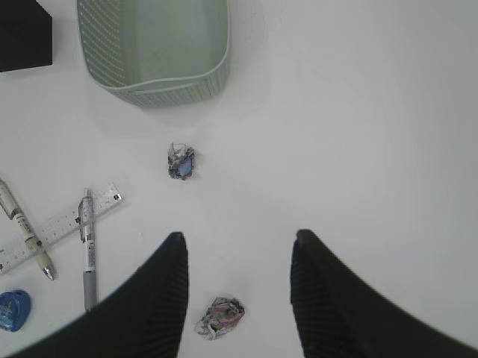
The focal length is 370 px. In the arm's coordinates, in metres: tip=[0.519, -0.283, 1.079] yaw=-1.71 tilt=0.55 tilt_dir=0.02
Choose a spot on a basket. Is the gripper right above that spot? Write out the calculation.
Basket: at (154, 52)
Spot straight below the gripper: (257, 217)
Error right in the image ~ -0.128 m
Error up in the image ~ 0.209 m
Image right, in the arm's axes = (cos(yaw), sin(yaw)) = (cos(-1.71), sin(-1.71)) = (-0.139, -0.990)
Image up, in the arm's axes = (-sin(yaw), cos(yaw)) = (0.990, -0.139)
Move = error right * image right + error up * image up = -0.128 * (-0.139, -0.990) + 0.209 * (0.990, -0.139) = (0.225, 0.098) m
Target = tip + move = (0.519, -0.283) + (0.225, 0.098) = (0.744, -0.185) m
Length of the move = sqrt(0.225**2 + 0.098**2) = 0.245 m
Lined up (within 0.02 m)? 0.245 >= 0.02, so no
